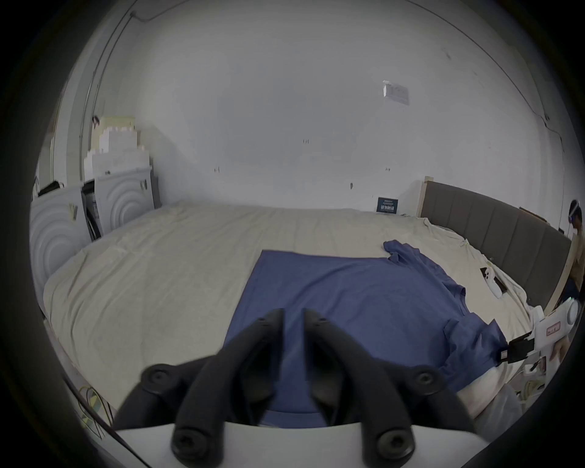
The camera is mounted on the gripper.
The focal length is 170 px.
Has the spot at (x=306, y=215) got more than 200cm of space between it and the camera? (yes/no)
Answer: No
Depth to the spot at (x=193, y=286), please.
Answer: About 36.2cm
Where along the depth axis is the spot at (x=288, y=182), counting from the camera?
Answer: About 115.0cm
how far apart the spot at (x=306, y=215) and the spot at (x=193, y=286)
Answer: About 70.8cm
